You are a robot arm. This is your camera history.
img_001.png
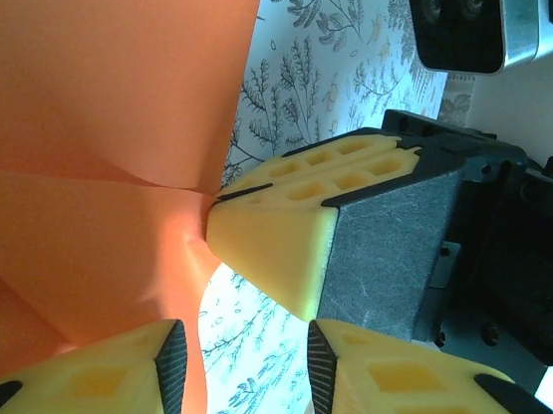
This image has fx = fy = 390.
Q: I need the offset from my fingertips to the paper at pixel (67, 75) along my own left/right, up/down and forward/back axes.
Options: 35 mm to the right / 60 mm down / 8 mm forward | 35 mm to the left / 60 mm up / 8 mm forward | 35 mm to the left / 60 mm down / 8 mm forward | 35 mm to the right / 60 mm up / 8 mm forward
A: 35 mm to the left / 60 mm up / 8 mm forward
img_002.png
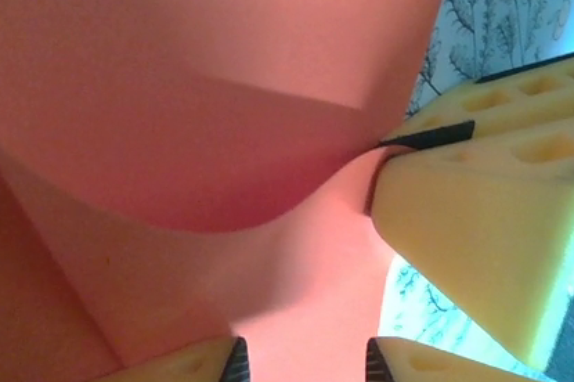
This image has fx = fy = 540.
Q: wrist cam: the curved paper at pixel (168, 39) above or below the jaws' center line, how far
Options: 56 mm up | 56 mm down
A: 56 mm up
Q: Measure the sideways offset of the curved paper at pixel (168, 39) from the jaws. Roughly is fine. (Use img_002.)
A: 18 mm to the left
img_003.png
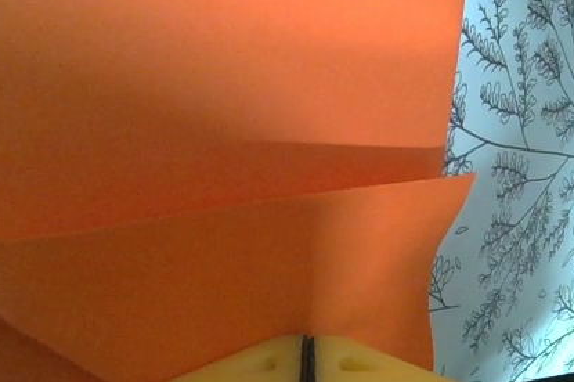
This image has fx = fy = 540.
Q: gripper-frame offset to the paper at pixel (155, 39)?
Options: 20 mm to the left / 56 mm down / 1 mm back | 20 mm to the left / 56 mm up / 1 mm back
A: 20 mm to the left / 56 mm up / 1 mm back
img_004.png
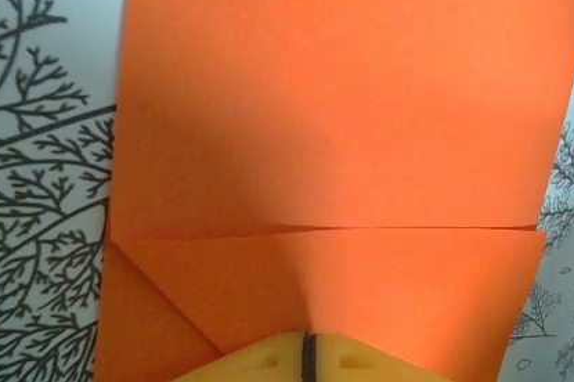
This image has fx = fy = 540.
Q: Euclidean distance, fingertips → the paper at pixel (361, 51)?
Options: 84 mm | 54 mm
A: 54 mm
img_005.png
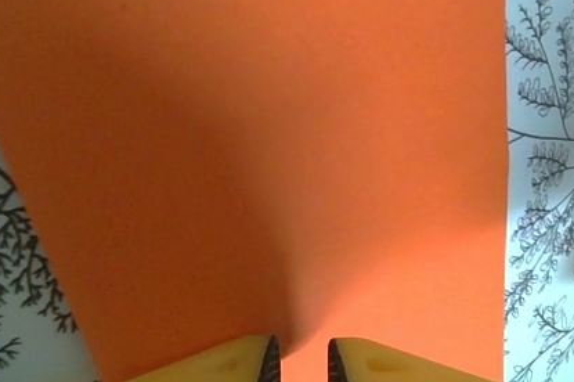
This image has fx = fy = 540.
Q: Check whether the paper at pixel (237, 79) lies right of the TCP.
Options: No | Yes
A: No
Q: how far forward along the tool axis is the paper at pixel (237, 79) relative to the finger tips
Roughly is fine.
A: 9 mm
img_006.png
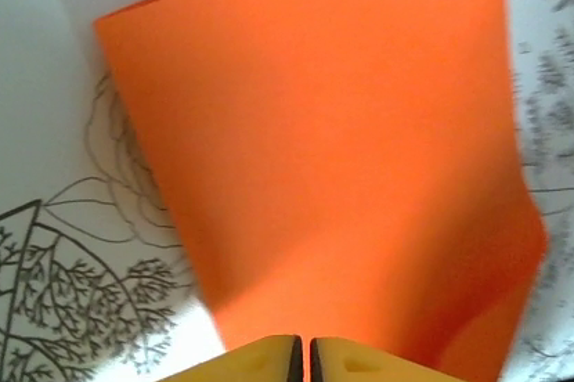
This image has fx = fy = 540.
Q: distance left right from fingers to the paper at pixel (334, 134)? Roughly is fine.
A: 6 mm to the right
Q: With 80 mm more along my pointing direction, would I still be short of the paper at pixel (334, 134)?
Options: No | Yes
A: No
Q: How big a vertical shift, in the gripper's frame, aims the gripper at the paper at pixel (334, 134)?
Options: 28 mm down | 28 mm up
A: 28 mm up
